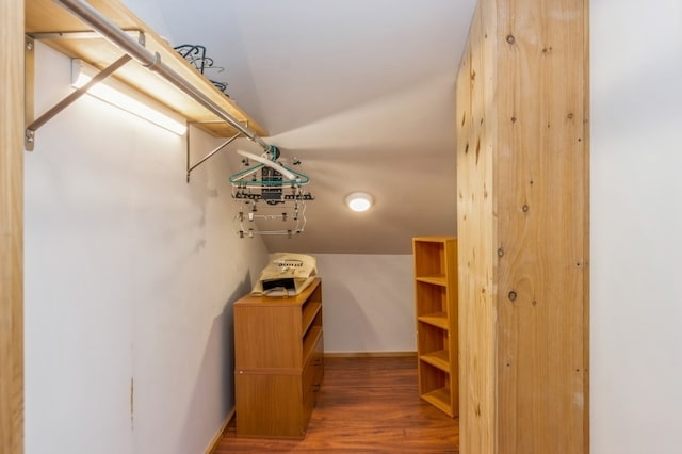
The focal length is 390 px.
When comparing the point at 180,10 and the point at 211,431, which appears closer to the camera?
the point at 180,10

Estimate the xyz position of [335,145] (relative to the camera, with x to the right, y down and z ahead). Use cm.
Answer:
(-4, -51, 239)

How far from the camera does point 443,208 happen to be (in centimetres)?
315

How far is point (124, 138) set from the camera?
1432 mm

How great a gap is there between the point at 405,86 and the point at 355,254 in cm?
222

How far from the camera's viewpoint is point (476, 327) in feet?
4.49

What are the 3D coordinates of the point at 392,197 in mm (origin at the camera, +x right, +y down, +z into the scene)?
(403, -228, 3010)

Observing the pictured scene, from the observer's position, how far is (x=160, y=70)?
1.00m

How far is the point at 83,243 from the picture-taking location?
1206 mm

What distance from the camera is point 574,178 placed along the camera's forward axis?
1.04 m

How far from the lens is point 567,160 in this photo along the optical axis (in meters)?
1.05

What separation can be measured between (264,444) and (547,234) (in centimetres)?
210

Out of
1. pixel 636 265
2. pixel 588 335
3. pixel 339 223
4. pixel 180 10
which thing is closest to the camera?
pixel 636 265

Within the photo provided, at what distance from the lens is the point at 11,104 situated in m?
0.50

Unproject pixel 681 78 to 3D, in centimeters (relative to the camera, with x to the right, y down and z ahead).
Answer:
(59, -26, 67)

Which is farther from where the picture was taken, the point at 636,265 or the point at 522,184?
the point at 522,184

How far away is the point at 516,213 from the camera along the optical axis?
1060mm

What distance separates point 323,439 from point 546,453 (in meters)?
1.64

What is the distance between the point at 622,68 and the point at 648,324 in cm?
55

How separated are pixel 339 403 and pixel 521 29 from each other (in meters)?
2.63

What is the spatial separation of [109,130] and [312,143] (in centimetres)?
123

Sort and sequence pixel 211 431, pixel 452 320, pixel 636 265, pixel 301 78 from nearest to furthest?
pixel 636 265 < pixel 301 78 < pixel 211 431 < pixel 452 320

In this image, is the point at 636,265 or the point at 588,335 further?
the point at 588,335
